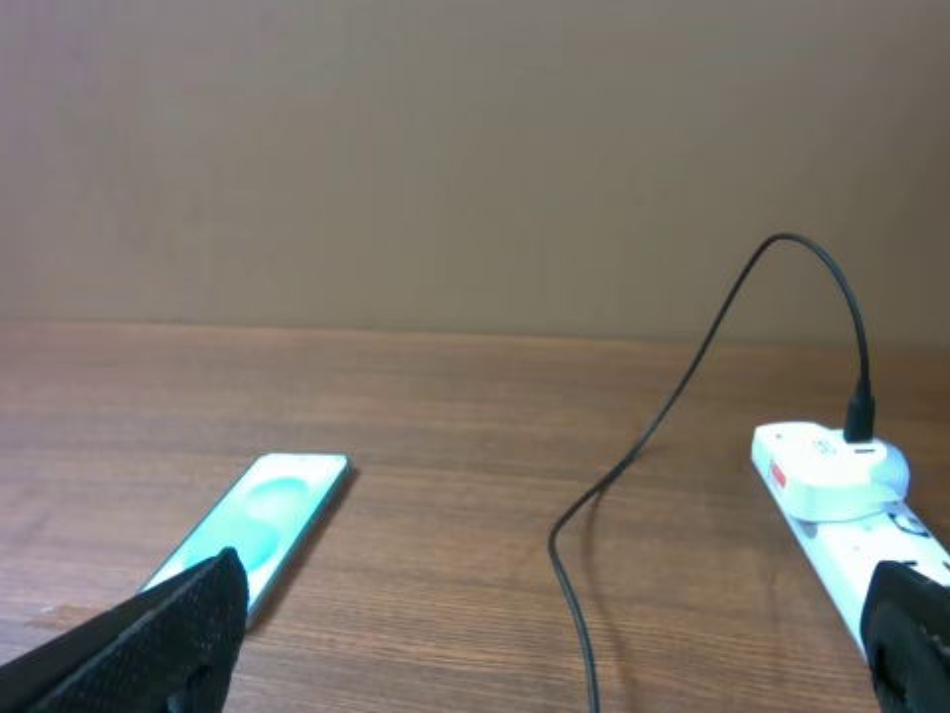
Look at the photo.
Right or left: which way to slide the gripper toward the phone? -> left
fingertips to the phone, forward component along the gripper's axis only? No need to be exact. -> 0.24 meters
